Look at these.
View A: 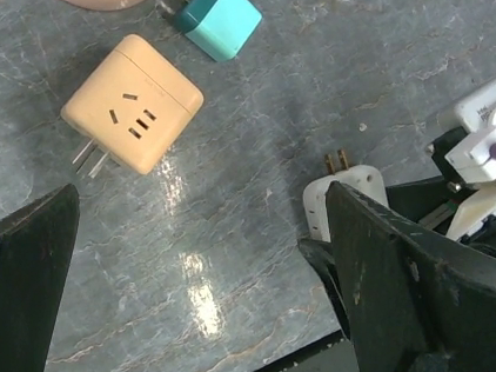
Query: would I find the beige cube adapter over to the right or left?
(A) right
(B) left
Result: (B) left
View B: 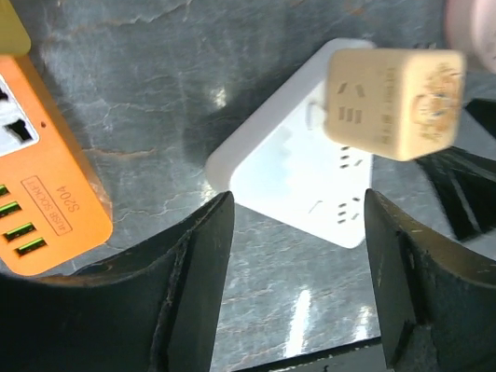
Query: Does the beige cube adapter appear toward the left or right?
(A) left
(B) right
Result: (B) right
